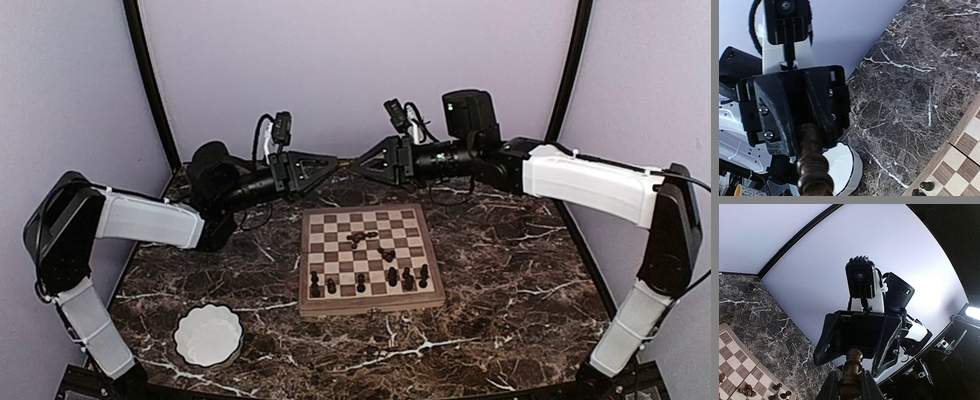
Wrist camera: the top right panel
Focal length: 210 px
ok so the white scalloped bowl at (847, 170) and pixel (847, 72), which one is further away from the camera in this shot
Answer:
pixel (847, 72)
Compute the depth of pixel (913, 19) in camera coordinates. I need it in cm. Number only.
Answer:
58.7
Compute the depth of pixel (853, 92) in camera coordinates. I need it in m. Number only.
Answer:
0.646
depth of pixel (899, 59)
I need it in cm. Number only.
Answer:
55.2
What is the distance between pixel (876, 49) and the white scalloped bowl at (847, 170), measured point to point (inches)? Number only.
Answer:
15.1
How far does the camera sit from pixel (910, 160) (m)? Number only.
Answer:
0.389
